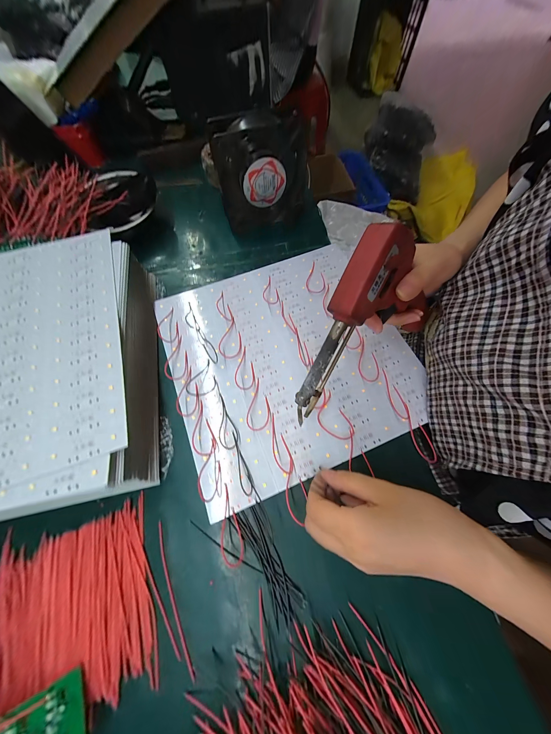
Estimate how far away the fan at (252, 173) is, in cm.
32.9
